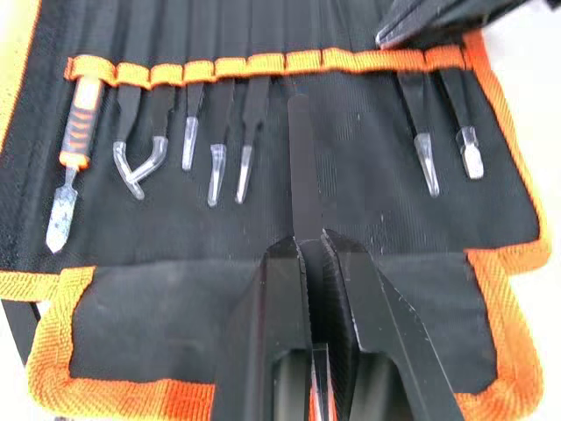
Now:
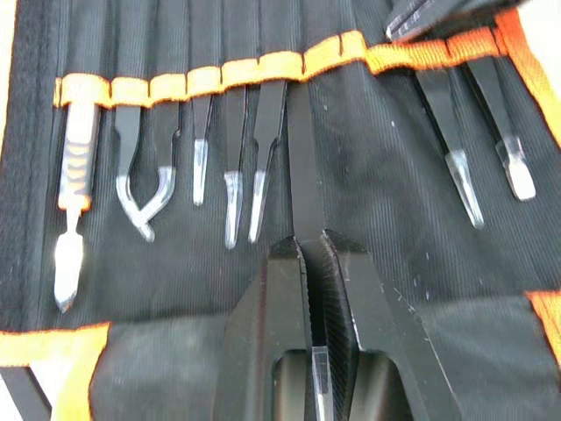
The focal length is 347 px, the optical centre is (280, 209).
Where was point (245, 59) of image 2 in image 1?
[236, 57]
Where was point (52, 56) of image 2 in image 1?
[66, 40]
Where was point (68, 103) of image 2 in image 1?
[77, 79]
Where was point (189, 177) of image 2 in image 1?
[180, 147]
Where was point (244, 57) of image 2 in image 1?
[235, 55]
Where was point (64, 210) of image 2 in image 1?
[64, 166]
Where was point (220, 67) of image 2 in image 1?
[213, 61]
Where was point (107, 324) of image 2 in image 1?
[93, 267]
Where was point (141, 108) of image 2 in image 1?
[141, 88]
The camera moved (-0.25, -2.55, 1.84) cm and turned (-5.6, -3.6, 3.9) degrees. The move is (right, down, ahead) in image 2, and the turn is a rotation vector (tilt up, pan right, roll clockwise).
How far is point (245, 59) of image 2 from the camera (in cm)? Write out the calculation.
Same point in image 1: (236, 57)
Lens distortion: small
Without the rotation = (236, 57) rotated by (5.6, 3.6, -3.9) degrees = (245, 19)
Shift in y = 19 - 59 = -40 px
Pixels from centre = 19 - 209 = -190 px
Depth = (focal length × move down - pixels from centre × move ahead) / shift = (347 × (-2.55) - (-190) × 1.84) / (-40) = (-884.85 - (-349.6)) / (-40) = -535.25 / (-40) = 13.4 cm
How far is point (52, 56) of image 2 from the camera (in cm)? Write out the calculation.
Same point in image 1: (66, 40)
Lens distortion: small
Without the rotation = (66, 40) rotated by (5.6, 3.6, -3.9) degrees = (73, 18)
Shift in y = 18 - 56 = -38 px
Pixels from centre = 18 - 209 = -191 px
Depth = (focal length × move down - pixels from centre × move ahead) / shift = (347 × (-2.55) - (-191) × 1.84) / (-38) = (-884.85 - (-351.44)) / (-38) = -533.41 / (-38) = 14.0 cm
